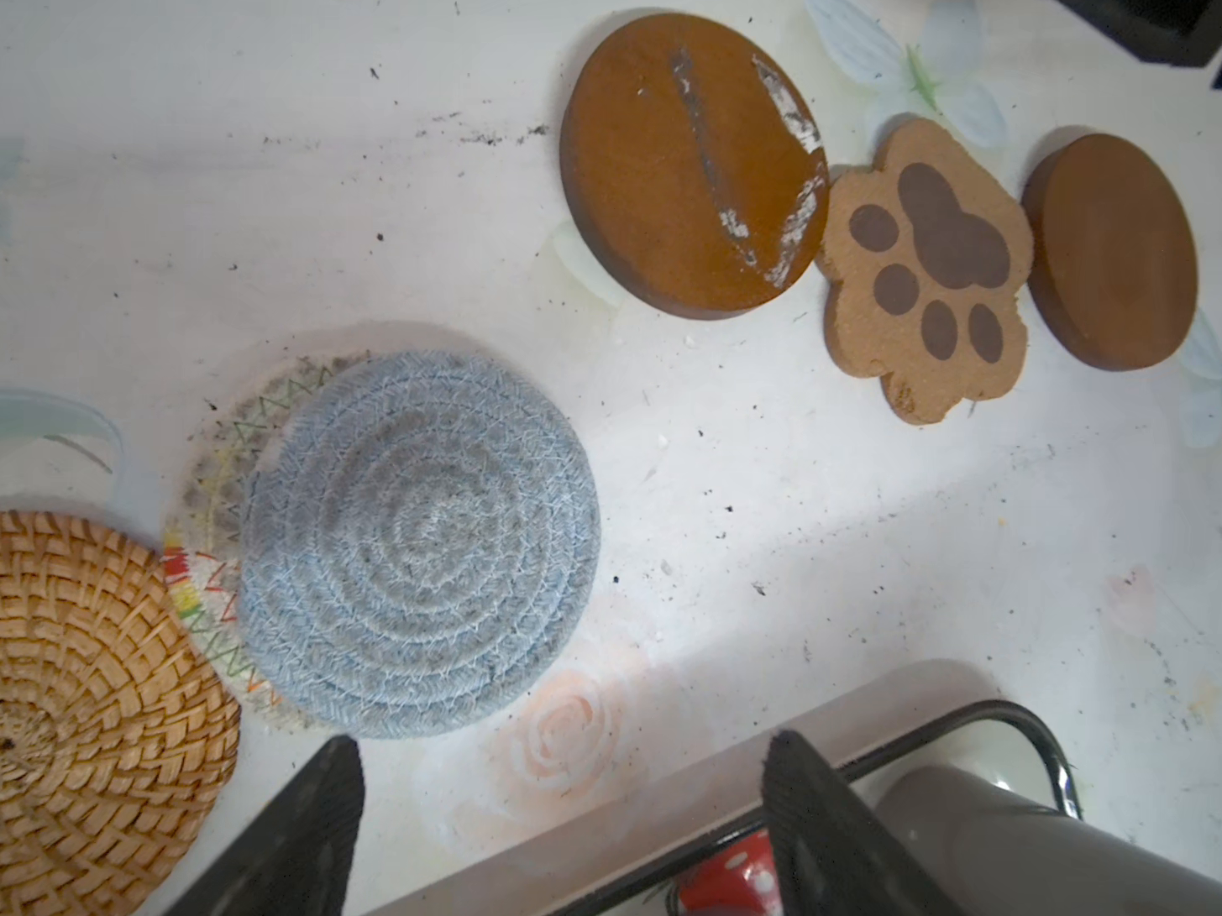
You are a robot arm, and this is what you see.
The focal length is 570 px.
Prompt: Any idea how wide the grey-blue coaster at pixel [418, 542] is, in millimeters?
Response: Around 104 millimeters across.

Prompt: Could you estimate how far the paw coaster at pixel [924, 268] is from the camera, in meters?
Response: The depth is 0.245 meters.

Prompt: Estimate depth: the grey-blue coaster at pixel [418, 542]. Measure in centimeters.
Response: About 16.9 centimeters from the camera.

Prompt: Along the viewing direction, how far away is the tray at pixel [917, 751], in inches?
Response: Depth: 8.6 inches.

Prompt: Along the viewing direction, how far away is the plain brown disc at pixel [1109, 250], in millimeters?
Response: About 275 millimeters from the camera.

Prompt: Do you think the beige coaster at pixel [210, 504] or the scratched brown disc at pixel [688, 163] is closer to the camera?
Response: The beige coaster sits closer.

